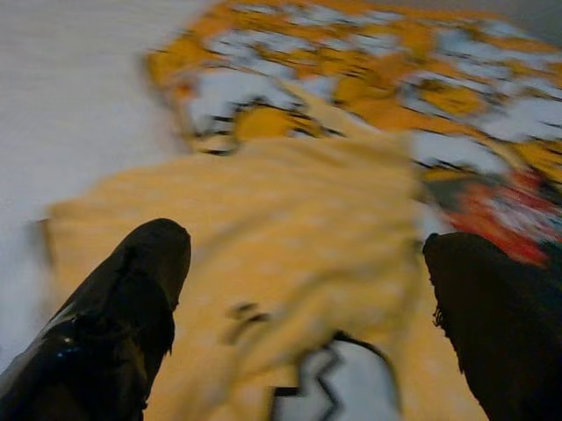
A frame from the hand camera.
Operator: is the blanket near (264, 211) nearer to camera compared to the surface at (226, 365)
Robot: No
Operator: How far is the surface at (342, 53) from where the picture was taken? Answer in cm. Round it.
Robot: Around 64 centimeters
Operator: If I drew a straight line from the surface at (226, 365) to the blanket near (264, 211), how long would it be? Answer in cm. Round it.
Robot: Around 10 centimeters
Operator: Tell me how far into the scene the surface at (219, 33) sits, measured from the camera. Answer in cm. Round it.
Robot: Around 70 centimeters
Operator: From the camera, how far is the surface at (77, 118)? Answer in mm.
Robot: Around 441 millimeters
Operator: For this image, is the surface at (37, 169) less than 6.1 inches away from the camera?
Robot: No
